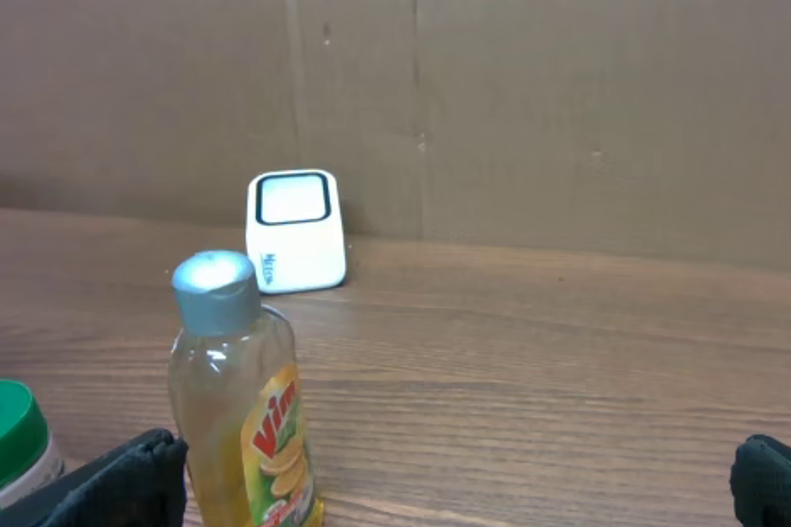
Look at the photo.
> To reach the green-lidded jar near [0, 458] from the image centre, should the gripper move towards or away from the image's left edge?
towards
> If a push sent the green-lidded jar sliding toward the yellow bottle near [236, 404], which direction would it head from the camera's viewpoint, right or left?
right
